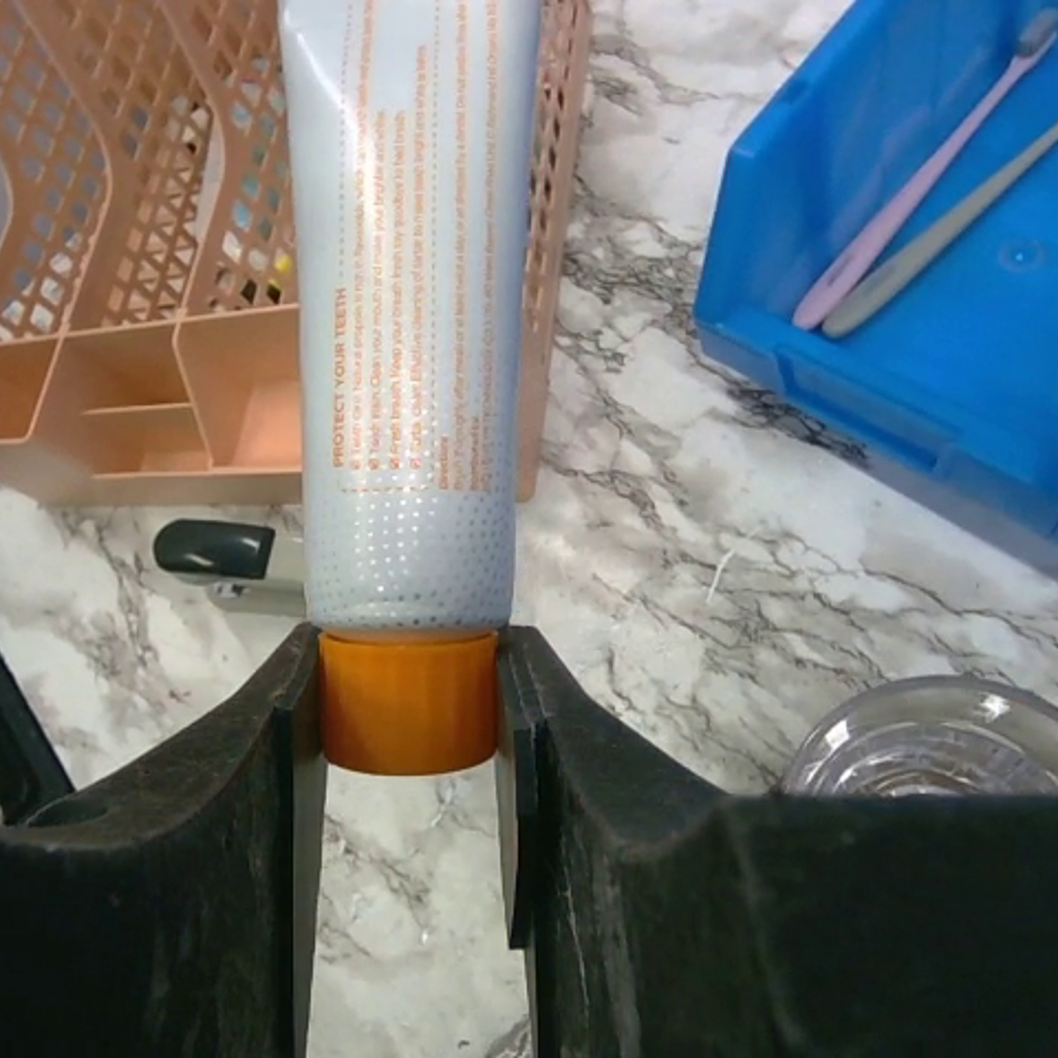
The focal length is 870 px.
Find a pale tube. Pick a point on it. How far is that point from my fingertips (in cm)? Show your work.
Where the fingertips would meet: at (415, 639), depth ≈ 14.9 cm
Pale tube: at (411, 93), depth ≈ 12.1 cm
Ahead = object depth − fingertip depth = 12.1 − 14.9 = -2.8 cm
Right of the fingertips ≈ 0.1 cm
Down from the fingertips ≈ -8.0 cm
Distance = √(ahead² + right² + down²) = √((-2.8)² + 0.1² + (-8.0)²) = 8.5 cm
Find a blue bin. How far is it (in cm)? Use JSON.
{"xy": [997, 380], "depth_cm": 34.8}
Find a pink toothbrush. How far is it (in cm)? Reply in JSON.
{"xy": [832, 287], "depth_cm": 38.3}
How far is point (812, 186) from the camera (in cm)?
34.1
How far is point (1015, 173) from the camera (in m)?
0.370
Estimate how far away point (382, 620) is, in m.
0.120
